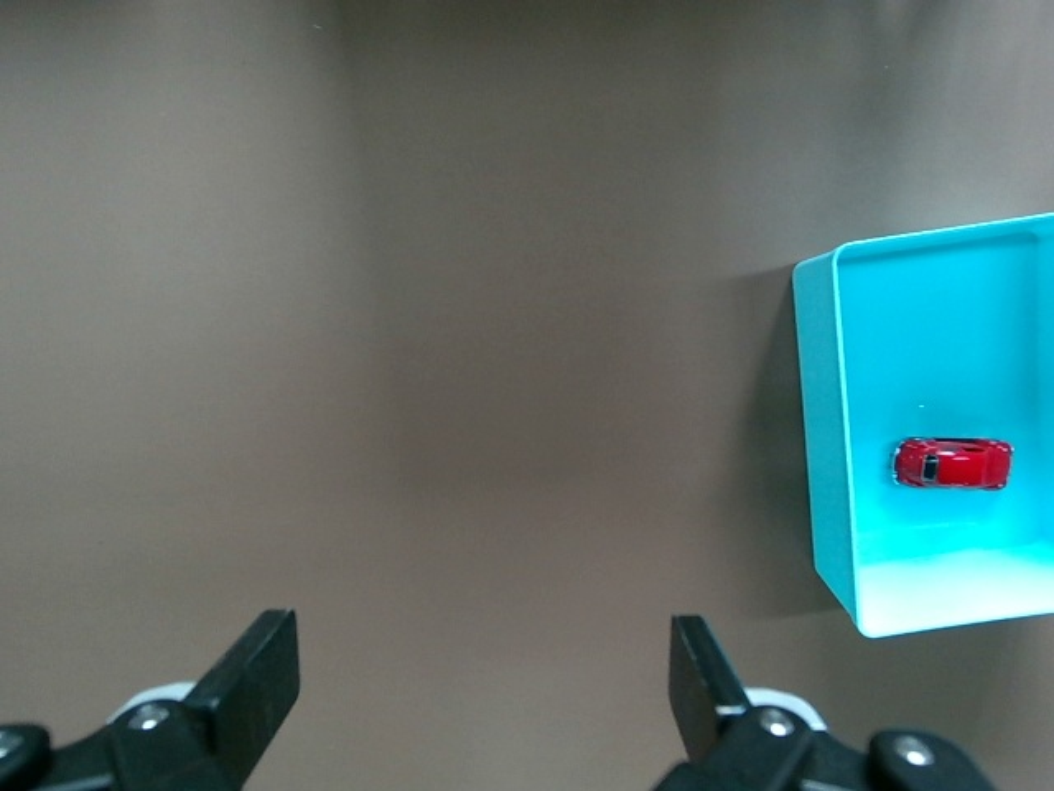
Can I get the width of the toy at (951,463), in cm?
About 4.1 centimeters, judging by the image.
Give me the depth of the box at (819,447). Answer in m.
It's roughly 0.553 meters from the lens.
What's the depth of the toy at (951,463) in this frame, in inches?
21.9 inches.
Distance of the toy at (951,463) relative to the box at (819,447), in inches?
Estimated: 4.7 inches.
